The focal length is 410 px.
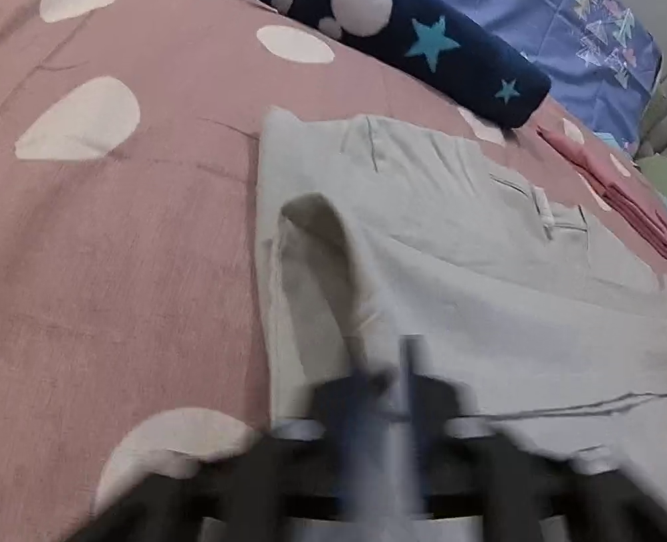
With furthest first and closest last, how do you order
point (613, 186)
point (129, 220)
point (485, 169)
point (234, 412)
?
1. point (613, 186)
2. point (485, 169)
3. point (129, 220)
4. point (234, 412)

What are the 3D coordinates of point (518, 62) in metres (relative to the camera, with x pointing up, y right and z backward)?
(0.218, 0.189, -0.358)

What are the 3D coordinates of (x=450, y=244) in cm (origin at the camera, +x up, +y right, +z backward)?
(1.5, 6.6, -22.5)

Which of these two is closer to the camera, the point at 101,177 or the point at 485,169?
the point at 101,177

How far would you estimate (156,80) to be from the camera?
0.668ft

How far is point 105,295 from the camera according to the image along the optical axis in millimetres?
131

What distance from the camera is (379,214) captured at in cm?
20.8

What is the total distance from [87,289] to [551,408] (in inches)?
8.36

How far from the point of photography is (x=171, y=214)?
0.160m

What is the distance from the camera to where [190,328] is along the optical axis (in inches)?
5.41

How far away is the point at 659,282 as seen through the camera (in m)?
0.367

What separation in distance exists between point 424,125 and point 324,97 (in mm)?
83

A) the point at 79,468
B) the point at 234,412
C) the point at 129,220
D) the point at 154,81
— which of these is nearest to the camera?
the point at 79,468

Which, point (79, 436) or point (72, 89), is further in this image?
point (72, 89)

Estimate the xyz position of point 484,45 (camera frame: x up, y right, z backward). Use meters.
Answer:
(0.229, 0.149, -0.351)

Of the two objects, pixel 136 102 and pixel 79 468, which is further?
pixel 136 102

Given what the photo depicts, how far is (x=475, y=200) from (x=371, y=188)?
0.093 m

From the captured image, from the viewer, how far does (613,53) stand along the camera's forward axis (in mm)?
951

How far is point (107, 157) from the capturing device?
0.161 meters

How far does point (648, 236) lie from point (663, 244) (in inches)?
1.67

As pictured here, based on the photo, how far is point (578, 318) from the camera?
23.7cm

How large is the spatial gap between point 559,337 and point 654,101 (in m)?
1.499

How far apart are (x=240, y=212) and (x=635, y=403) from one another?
271 millimetres
